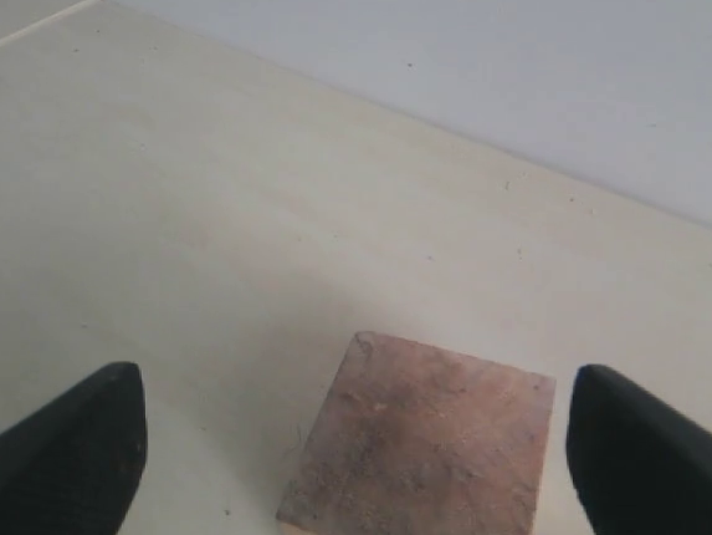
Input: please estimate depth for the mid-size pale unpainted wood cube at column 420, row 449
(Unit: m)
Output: It's about 0.160 meters away.
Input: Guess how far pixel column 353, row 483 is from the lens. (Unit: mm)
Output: Somewhere near 156 millimeters.
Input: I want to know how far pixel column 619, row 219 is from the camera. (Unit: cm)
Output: Roughly 29.6 centimeters.
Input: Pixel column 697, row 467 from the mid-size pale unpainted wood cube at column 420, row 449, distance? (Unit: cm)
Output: Estimated: 8.5 centimeters.
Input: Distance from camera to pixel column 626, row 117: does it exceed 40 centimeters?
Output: no
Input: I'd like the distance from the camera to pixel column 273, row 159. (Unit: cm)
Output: The depth is 35.6 centimeters.
